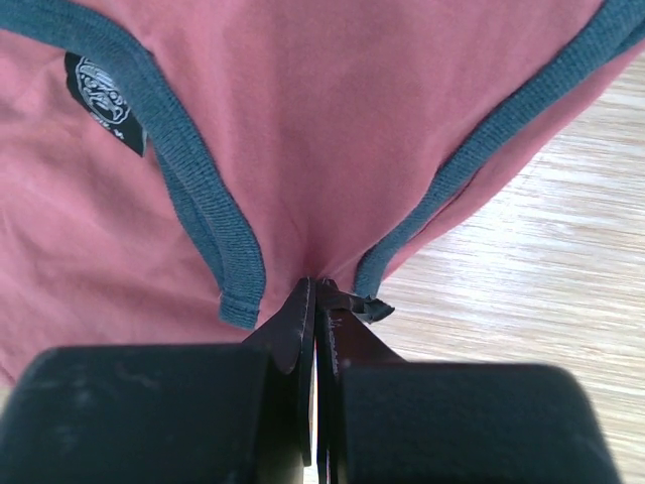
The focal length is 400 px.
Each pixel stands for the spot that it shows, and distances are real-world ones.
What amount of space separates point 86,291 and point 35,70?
10.0cm

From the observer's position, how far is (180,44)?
0.439 feet

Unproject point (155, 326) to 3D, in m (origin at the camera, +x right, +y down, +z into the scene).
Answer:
(-0.082, 0.041, 0.192)

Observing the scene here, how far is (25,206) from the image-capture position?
0.178 meters

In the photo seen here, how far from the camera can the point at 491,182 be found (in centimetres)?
14.6

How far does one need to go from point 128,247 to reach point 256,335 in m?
0.114

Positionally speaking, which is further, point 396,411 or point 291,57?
point 291,57

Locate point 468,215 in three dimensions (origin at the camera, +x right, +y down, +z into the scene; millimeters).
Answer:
(56, -10, 153)

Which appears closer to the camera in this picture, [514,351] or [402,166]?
[402,166]

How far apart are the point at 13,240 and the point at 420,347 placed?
20.1cm

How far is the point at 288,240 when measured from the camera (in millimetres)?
161

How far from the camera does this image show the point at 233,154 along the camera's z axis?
0.481 feet

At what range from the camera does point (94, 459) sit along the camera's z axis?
29mm

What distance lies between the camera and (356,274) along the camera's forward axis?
164 mm

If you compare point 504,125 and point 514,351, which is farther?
point 514,351

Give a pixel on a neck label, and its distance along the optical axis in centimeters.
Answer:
[101, 89], 14.4 centimeters

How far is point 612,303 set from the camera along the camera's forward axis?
0.536 feet

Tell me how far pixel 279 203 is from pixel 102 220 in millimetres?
81
